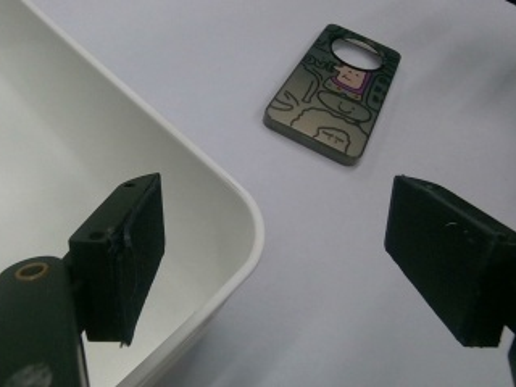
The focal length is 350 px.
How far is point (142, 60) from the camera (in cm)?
28.8
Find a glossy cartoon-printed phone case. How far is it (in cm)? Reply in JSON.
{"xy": [321, 112], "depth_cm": 27.1}
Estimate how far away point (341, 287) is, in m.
0.206
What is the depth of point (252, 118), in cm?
27.2
